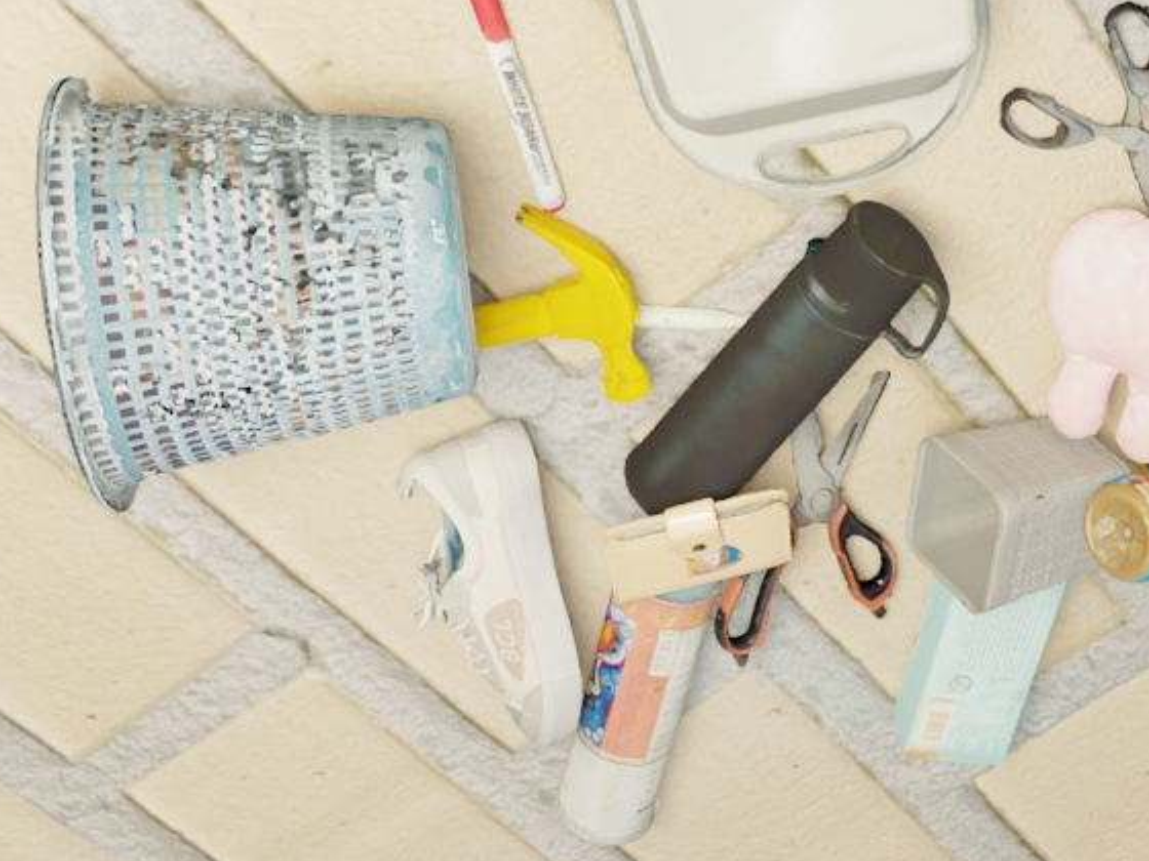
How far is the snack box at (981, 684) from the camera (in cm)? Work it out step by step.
Edge pixels: (1048, 587), (993, 765)
Physical span parallel to the image plane ≈ 12.9 cm
Apparent span = sqrt((1048 - 993)^2 + (765 - 587)^2) = 186 px
Focal length ≈ 1880 px
Depth = focal length * physical span / apparent span = 1880 * 12.9 / 186 = 130.4 cm
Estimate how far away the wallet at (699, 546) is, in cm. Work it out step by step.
Edge pixels: (607, 566), (791, 520)
Physical span parallel to the image plane ≈ 11.7 cm
Apparent span = sqrt((791 - 607)^2 + (566 - 520)^2) = 190 px
Depth = focal length * physical span / apparent span = 1880 * 11.7 / 190 = 115.8 cm
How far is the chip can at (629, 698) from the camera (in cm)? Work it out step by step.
Edge pixels: (667, 594), (592, 842)
Physical span parallel to the image plane ≈ 17.4 cm
Apparent span = sqrt((667 - 592)^2 + (842 - 594)^2) = 259 px
Depth = focal length * physical span / apparent span = 1880 * 17.4 / 259 = 126.3 cm
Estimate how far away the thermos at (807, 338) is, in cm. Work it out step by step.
Edge pixels: (642, 509), (926, 239)
Physical span parallel to the image plane ≈ 23.4 cm
Apparent span = sqrt((926 - 642)^2 + (509 - 239)^2) = 392 px
Depth = focal length * physical span / apparent span = 1880 * 23.4 / 392 = 112.2 cm
